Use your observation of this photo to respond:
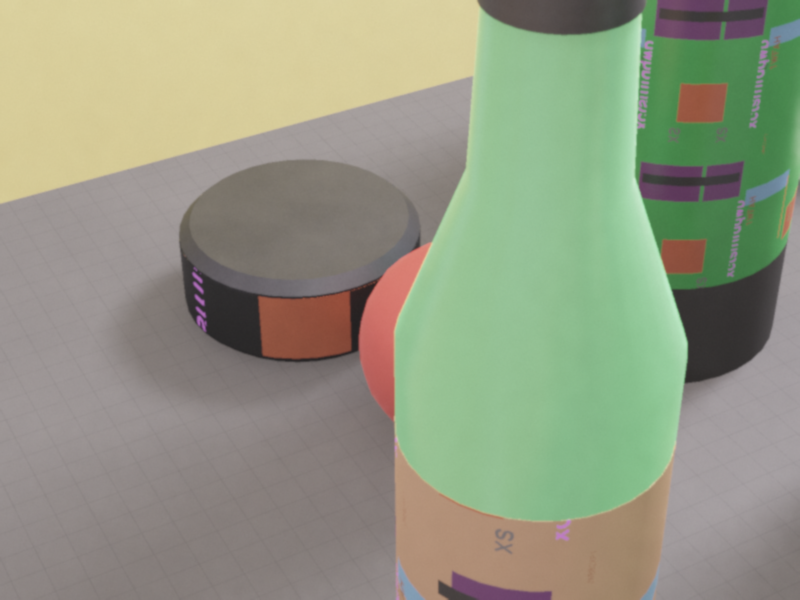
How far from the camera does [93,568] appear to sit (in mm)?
454

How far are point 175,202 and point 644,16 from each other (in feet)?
0.778

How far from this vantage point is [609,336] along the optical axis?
0.951 ft

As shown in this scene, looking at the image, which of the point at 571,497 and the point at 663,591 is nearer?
the point at 571,497

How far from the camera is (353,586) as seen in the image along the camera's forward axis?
448 millimetres

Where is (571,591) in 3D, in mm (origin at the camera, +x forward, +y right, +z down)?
(320, 36, 60)

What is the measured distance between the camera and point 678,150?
1.532 ft

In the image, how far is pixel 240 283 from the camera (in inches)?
20.24

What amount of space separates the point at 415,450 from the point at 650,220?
0.192 metres

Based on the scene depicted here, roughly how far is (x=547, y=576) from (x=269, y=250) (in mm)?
234

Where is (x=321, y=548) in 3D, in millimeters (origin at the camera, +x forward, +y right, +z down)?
(460, -23, 74)

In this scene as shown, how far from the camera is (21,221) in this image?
1.981 feet

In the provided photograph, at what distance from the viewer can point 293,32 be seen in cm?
92.1

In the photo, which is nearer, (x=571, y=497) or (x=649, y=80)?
(x=571, y=497)

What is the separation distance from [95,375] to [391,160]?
6.80 inches

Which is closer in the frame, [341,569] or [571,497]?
[571,497]

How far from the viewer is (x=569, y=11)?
10.14 inches

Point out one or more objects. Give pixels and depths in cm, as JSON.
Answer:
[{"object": "can", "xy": [292, 256], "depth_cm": 52.2}]
